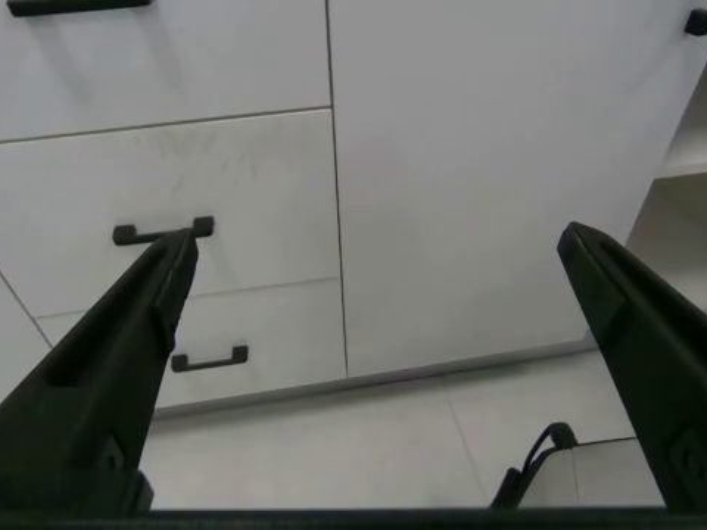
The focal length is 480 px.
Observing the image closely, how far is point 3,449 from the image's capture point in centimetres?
6.5

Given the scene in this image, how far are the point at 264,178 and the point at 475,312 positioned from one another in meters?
0.354

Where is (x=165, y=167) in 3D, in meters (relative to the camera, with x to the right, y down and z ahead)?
(-0.181, -0.094, 0.463)

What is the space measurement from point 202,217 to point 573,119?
40.3 centimetres

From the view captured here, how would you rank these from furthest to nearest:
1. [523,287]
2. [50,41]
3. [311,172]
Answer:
[523,287] → [311,172] → [50,41]

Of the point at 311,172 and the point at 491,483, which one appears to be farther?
the point at 491,483

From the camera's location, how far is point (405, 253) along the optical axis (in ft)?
1.913

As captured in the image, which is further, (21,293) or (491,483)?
(491,483)

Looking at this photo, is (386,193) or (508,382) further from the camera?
(508,382)

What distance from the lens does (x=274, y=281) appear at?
1.878ft

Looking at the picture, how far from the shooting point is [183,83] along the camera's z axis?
1.374 feet

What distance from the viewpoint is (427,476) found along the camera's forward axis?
2.331ft

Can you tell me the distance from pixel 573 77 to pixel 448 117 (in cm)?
13.0

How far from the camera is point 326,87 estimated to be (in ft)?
1.450

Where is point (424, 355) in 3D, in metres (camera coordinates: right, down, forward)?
(0.105, 0.133, 0.712)

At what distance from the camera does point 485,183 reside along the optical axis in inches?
21.25

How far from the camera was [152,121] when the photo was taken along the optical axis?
435mm

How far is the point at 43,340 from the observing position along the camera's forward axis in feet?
1.874

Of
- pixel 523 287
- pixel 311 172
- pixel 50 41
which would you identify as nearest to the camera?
pixel 50 41

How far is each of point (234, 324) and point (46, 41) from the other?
0.351 meters

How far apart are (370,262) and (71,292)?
0.341 m

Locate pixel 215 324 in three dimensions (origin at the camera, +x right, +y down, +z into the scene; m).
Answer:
(-0.172, 0.074, 0.599)

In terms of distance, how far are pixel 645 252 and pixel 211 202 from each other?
78.2 centimetres
